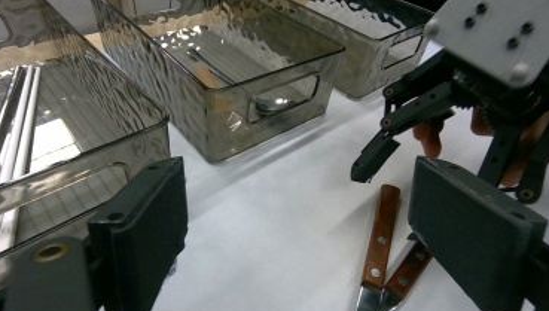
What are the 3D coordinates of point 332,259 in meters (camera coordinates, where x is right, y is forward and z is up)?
(0.041, 0.229, -0.074)

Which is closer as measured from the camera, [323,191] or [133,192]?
[133,192]

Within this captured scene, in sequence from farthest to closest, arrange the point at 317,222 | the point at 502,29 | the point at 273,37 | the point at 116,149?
the point at 273,37, the point at 317,222, the point at 116,149, the point at 502,29

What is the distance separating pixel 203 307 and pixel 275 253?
0.194ft

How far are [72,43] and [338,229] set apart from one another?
0.945ft

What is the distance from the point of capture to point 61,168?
0.544 ft

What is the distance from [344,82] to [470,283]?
0.329 meters

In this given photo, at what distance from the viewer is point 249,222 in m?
0.243

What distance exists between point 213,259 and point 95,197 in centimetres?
10.3

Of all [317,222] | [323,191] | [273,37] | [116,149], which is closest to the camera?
[116,149]

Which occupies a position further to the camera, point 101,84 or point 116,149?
point 101,84

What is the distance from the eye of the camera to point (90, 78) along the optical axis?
0.979 ft

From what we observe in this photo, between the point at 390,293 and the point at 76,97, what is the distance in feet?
1.088

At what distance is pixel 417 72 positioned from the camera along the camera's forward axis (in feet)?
0.711

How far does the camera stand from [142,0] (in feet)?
1.332

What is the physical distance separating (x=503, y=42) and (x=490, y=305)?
0.130 meters

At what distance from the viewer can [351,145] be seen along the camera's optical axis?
324 millimetres

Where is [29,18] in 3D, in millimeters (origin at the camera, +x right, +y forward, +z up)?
(-254, 329, 141)

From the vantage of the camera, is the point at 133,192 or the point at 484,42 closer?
the point at 133,192

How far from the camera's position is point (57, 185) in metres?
0.170

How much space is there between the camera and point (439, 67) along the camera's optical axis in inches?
8.21

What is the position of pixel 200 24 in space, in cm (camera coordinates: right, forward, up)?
(-11.0, 47.3, 19.3)

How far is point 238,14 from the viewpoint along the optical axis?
1.343 feet
